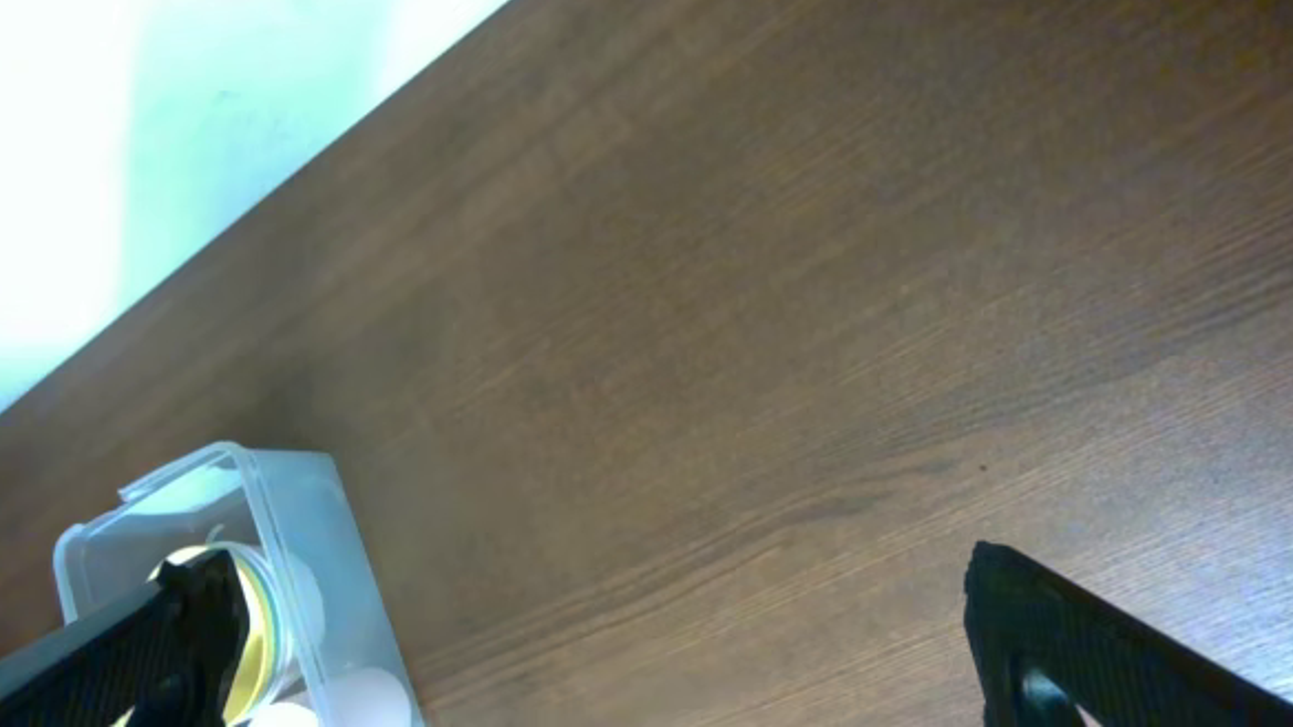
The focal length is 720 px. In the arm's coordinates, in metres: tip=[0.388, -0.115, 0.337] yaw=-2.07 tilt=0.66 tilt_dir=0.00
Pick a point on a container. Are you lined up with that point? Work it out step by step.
Container: at (317, 573)
Spot straight below the gripper: (800, 465)
Error right in the image ≈ -0.288 m
Error up in the image ≈ -0.071 m
Image right, in the arm's axes = (cos(yaw), sin(yaw)) = (cos(-2.07), sin(-2.07)) = (-0.479, -0.878)
Image up, in the arm's axes = (-sin(yaw), cos(yaw)) = (0.878, -0.479)
Move = error right * image right + error up * image up = -0.288 * (-0.479, -0.878) + (-0.071) * (0.878, -0.479) = (0.076, 0.287) m
Goal = tip + move = (0.388, -0.115) + (0.076, 0.287) = (0.464, 0.172) m
Distance to move = sqrt(0.076^2 + 0.287^2) = 0.297 m
Lined up (within 0.02 m)? 0.297 >= 0.02, so no
